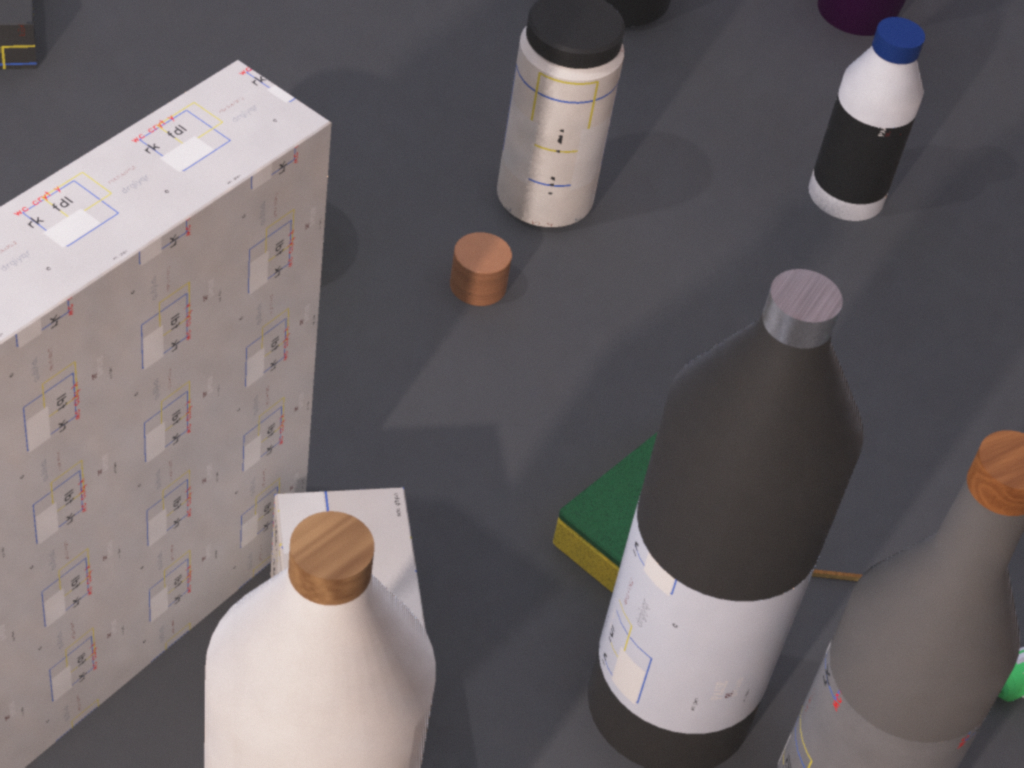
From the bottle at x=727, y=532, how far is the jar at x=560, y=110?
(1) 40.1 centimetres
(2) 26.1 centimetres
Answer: 1
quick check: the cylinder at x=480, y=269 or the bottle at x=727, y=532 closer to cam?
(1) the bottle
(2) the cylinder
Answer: 1
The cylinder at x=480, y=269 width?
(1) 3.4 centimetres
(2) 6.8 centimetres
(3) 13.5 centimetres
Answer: 1
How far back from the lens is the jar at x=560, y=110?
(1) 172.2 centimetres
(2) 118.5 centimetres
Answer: 2
